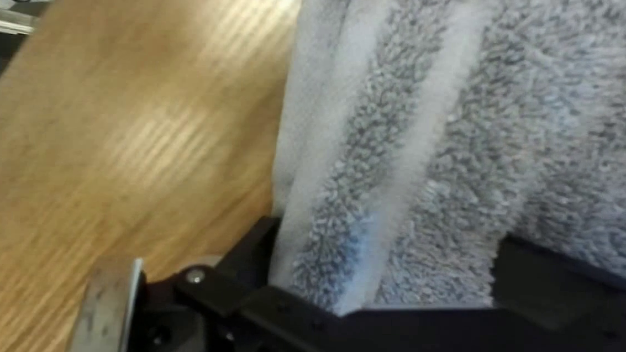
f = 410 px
Where along the depth axis is the point at (506, 84), counting from the camera?
A: 3.0 centimetres
B: 12.8 centimetres
C: 6.2 centimetres
B: 12.8 centimetres
Camera distance of the point at (452, 24)?
A: 19.9 centimetres
B: 47.6 centimetres
C: 30.7 centimetres
D: 12.8 centimetres
D: 12.8 centimetres
Kindly provide the distance between the point at (389, 59) and the point at (581, 193).
A: 11.6 centimetres
B: 7.4 centimetres
B: 7.4 centimetres
